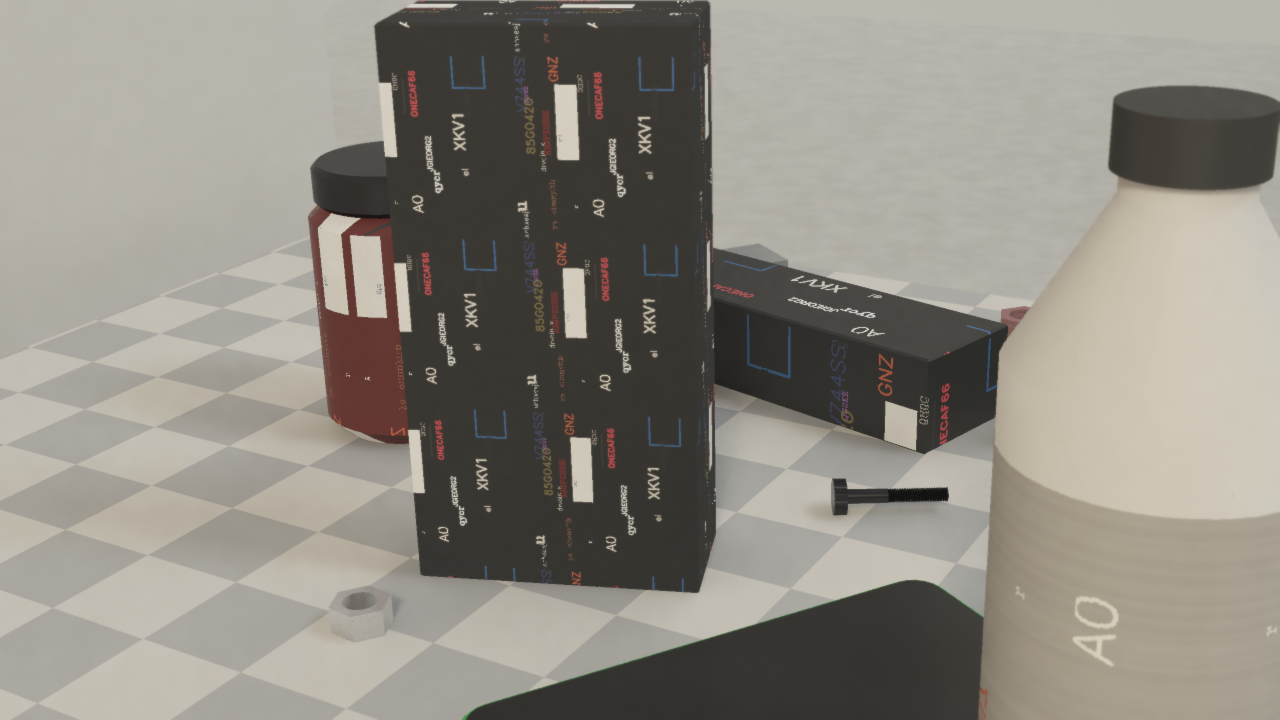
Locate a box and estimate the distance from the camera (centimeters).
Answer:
[555,286], 46.1 centimeters

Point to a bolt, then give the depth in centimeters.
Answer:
[880, 495], 53.2 centimeters

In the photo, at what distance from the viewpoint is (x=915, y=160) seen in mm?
3558

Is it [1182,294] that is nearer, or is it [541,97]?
[1182,294]

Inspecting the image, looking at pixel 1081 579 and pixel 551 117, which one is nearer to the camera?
pixel 1081 579

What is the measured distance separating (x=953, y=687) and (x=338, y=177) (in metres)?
0.28

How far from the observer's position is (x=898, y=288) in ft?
2.45

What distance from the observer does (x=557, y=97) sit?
1.446 feet

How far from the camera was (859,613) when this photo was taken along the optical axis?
1.507 feet

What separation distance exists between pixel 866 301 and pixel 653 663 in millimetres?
228

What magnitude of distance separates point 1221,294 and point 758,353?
330mm

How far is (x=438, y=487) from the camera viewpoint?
49.1 cm

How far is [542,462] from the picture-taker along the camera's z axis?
482 millimetres

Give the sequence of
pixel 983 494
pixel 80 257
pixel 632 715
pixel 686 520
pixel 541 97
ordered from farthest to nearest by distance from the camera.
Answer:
pixel 80 257 > pixel 983 494 > pixel 686 520 > pixel 541 97 > pixel 632 715

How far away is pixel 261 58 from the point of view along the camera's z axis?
0.86m

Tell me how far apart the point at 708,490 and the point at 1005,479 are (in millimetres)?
182

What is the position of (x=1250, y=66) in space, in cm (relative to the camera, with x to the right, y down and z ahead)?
(164.7, -79.2, 440.7)

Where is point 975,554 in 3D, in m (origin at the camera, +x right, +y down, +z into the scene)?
(0.104, 0.060, 0.507)

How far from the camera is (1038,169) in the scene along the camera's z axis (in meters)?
3.46
